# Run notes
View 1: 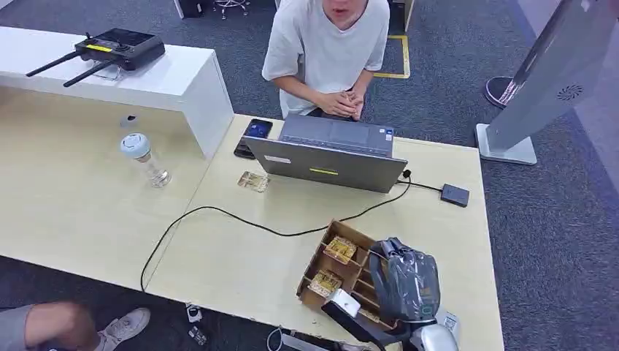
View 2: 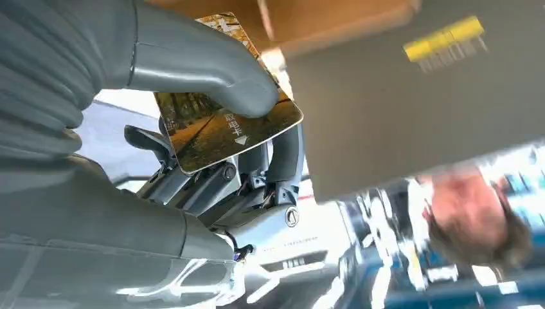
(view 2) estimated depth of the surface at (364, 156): 29 cm
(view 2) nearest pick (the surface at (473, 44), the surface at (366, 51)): the surface at (473, 44)
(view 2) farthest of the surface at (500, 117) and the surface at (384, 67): the surface at (384, 67)
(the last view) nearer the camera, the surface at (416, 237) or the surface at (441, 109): the surface at (441, 109)
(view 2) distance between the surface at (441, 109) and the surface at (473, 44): 8 cm
